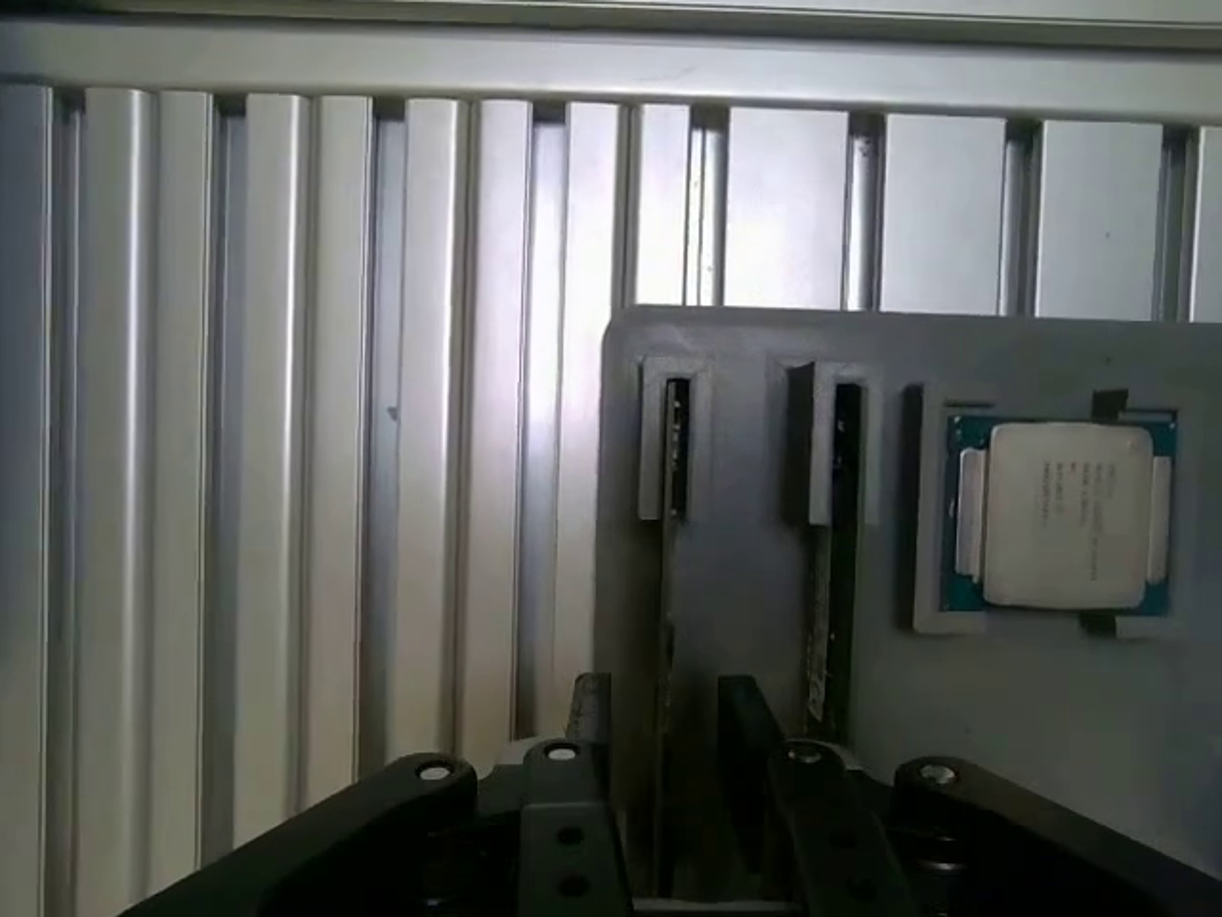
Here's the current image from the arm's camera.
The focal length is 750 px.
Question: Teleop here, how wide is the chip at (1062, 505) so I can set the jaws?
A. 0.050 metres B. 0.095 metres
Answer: A.

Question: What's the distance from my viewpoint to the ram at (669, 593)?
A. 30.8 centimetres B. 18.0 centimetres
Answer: B.

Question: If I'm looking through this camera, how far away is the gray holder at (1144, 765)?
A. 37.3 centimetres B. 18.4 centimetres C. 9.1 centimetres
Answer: B.

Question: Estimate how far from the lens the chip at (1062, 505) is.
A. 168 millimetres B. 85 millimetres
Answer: A.

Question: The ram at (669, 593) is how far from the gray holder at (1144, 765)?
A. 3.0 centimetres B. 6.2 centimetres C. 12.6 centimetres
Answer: C.

